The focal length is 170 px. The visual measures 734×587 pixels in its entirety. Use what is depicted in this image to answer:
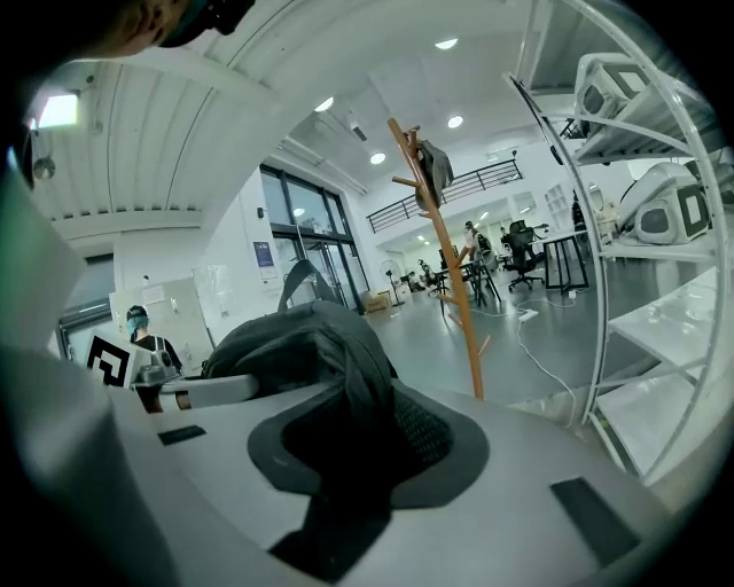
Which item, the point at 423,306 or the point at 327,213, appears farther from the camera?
the point at 327,213

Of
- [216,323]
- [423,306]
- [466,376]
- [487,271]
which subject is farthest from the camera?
[423,306]

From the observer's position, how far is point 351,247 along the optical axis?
5.630 meters

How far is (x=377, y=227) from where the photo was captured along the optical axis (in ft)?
20.899

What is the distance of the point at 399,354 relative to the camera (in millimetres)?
2112

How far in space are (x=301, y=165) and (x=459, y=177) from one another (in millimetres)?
4885

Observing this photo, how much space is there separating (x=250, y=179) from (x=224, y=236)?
1.459 metres

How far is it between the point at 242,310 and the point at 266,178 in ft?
10.862

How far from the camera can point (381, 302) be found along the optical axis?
198.59 inches

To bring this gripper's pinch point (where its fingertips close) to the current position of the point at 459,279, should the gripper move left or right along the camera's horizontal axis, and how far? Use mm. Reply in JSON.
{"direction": "right", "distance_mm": 282}

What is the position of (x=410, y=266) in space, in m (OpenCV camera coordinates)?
(1.455, -1.003, 6.206)

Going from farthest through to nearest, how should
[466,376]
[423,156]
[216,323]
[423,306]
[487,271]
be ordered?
[423,306] > [487,271] > [216,323] > [466,376] > [423,156]

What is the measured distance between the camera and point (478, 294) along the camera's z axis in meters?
2.481

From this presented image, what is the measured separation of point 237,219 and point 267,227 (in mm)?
584

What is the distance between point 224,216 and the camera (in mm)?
2069

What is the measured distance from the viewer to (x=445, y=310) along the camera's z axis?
3.115m

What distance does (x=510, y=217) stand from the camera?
447.6cm

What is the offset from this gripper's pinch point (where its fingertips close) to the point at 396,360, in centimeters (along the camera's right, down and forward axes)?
(31.8, 75.3, 188.5)

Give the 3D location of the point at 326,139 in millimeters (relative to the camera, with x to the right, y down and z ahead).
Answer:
(-1177, -4131, 3626)

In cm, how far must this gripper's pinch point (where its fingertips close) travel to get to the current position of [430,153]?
62.6

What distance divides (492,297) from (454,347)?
162.8cm

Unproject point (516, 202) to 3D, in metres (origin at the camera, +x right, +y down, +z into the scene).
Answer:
(4.705, -2.950, 4.181)

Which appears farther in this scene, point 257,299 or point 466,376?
point 257,299

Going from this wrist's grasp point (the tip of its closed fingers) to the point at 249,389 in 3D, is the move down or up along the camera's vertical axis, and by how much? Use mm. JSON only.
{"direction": "down", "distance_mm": 38}

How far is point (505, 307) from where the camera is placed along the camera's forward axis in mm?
2057

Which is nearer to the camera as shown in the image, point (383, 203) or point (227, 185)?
point (227, 185)

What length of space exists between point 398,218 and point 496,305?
480.5 centimetres
